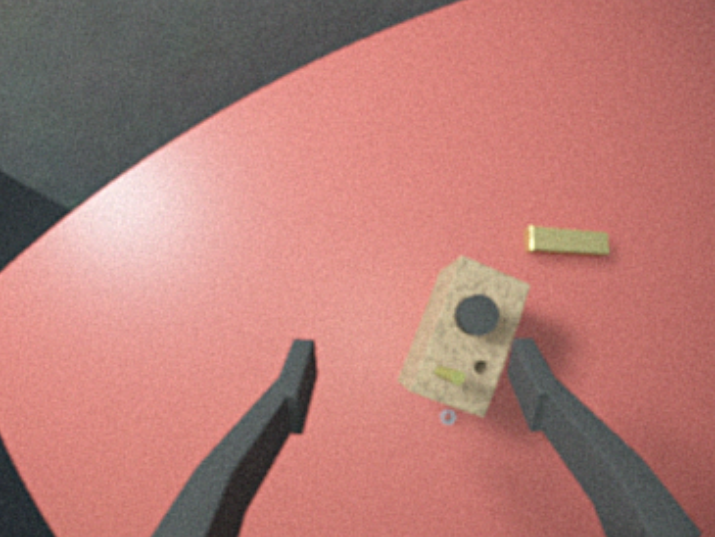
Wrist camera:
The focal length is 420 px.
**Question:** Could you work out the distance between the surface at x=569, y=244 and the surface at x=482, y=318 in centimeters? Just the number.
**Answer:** 12.4

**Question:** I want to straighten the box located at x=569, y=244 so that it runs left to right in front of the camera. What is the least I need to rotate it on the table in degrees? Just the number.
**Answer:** 2

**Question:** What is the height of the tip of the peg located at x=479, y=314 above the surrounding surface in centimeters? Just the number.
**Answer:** 1.2

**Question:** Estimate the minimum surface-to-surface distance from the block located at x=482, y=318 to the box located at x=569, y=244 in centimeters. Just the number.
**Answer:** 4.0

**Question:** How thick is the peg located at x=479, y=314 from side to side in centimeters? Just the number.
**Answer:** 2.3

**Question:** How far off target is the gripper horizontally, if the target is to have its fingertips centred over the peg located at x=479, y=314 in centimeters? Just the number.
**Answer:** 4.9

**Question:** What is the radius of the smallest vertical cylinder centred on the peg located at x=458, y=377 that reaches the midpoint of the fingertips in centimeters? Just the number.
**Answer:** 2.7

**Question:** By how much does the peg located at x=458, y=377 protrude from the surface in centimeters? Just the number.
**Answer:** 3.8

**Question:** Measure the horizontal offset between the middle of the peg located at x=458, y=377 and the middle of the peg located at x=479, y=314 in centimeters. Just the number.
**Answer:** 3.7

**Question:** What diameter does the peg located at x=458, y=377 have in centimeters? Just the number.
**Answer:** 0.7

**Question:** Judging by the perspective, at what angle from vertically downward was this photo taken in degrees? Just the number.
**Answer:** 10

